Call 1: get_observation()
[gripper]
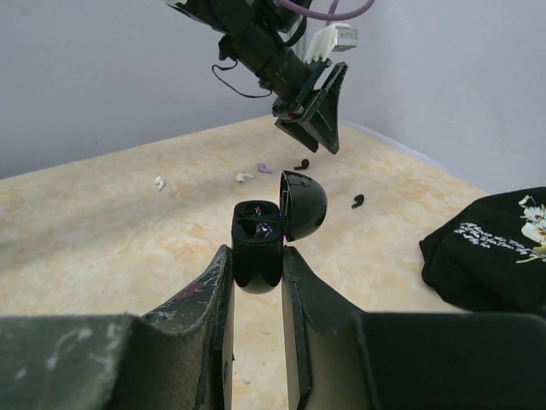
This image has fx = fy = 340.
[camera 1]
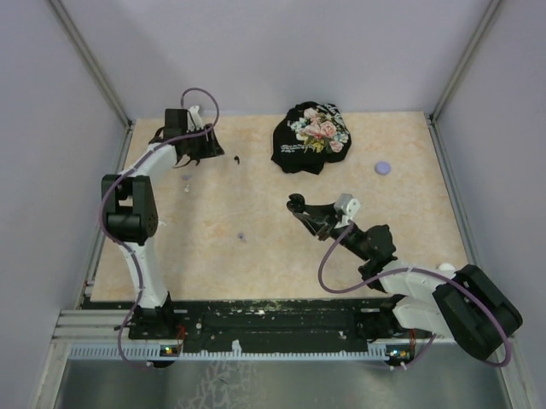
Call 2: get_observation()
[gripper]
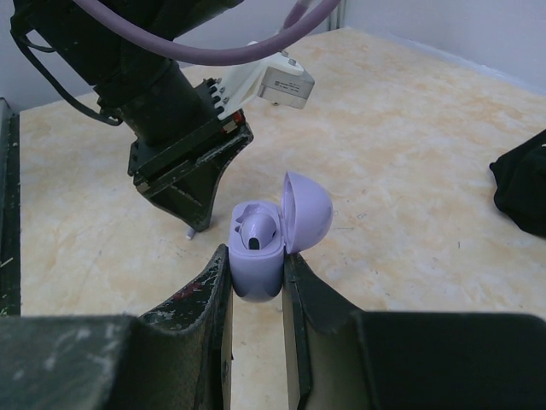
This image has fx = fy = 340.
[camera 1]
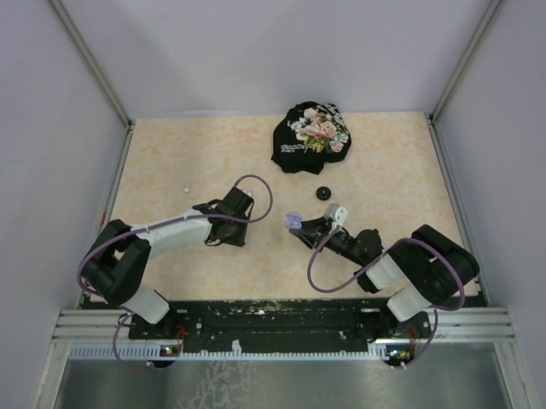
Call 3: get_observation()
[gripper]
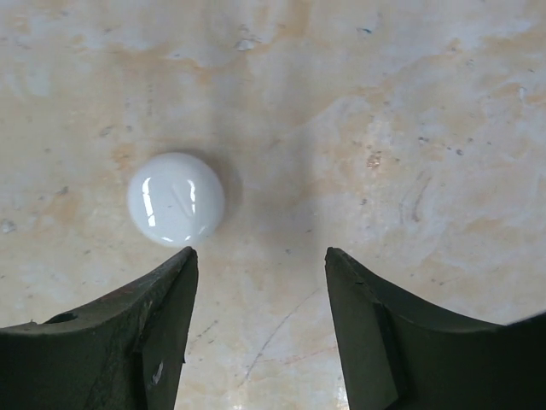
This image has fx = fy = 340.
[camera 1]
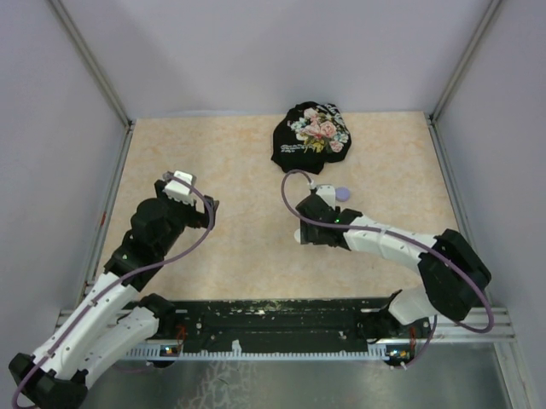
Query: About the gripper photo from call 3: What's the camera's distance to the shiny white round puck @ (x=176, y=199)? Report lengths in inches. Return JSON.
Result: {"result_in": 6.9}
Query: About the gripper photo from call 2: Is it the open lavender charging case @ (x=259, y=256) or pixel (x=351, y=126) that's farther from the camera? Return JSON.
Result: {"result": "pixel (x=351, y=126)"}
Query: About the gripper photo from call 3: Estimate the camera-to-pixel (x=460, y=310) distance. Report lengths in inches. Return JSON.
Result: {"result_in": 7.8}
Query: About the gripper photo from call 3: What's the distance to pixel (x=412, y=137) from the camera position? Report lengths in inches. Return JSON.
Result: {"result_in": 6.7}
